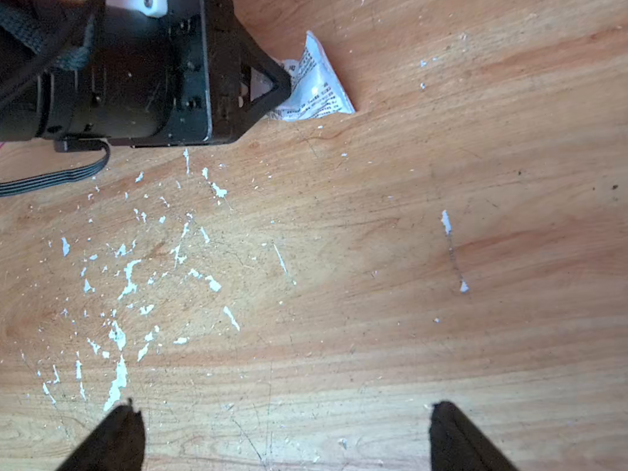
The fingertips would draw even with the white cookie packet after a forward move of 21 centimeters.
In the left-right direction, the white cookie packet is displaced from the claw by 2 centimeters to the right.
